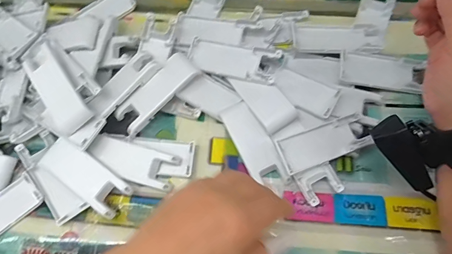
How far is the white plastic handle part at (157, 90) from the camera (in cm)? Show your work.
Edge pixels: (127, 131), (195, 66)
Actual span: about 10.5 cm
Span in pixels = sqrt((195 - 127)^2 + (131 - 66)^2) = 94 px
Focal length: about 350 px
Distance from the camera = focal length * actual span / span in pixels = 350 * 10.5 / 94 = 39.1 cm
